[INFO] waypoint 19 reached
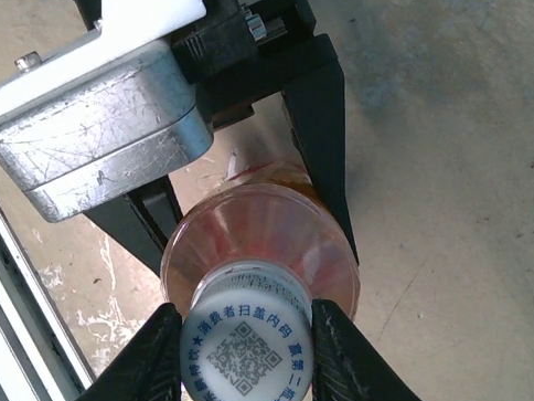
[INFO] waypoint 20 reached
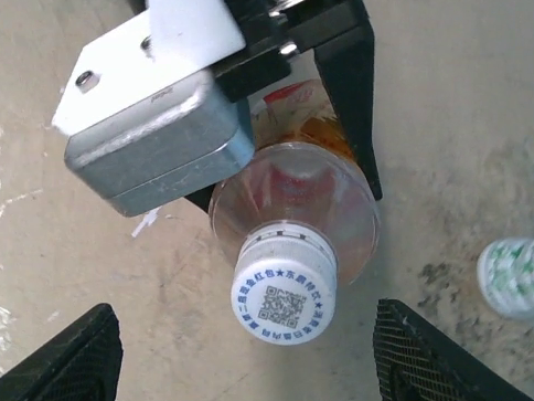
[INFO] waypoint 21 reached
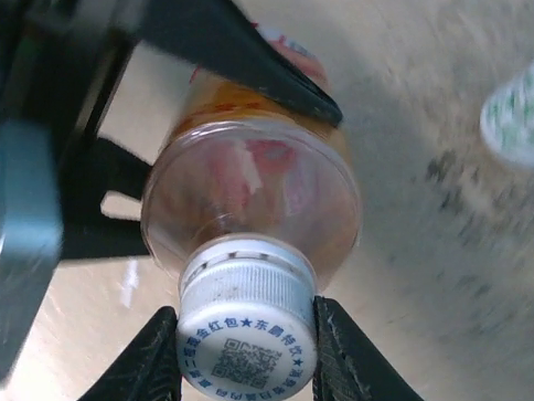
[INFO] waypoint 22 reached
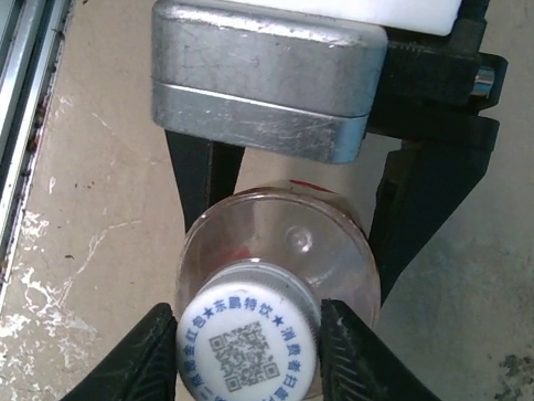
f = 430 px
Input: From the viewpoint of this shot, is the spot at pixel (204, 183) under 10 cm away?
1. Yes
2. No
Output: 2
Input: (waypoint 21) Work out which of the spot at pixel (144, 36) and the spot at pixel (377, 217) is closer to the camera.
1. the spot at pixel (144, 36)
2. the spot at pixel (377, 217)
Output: 1
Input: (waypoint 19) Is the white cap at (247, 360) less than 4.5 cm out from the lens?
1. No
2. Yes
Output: 1
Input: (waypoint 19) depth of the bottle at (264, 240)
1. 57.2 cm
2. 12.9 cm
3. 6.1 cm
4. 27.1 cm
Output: 2
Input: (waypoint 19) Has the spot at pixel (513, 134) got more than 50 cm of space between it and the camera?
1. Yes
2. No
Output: 2
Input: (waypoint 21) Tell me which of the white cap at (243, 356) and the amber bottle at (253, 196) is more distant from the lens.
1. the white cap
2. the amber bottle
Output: 2
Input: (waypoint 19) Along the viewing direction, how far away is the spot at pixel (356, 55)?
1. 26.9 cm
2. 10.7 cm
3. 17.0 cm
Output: 1
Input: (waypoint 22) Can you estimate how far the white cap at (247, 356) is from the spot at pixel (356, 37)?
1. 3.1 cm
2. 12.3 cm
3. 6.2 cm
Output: 3
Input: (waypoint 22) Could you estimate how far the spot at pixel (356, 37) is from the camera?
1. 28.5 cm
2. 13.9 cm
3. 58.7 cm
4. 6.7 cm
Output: 4
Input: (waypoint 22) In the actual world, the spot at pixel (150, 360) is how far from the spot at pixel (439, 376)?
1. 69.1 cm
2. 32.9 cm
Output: 2
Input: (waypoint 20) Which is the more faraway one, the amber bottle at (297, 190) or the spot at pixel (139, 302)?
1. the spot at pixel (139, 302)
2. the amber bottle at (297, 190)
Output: 1
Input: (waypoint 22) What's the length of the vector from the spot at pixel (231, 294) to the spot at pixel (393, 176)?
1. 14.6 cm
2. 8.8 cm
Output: 2
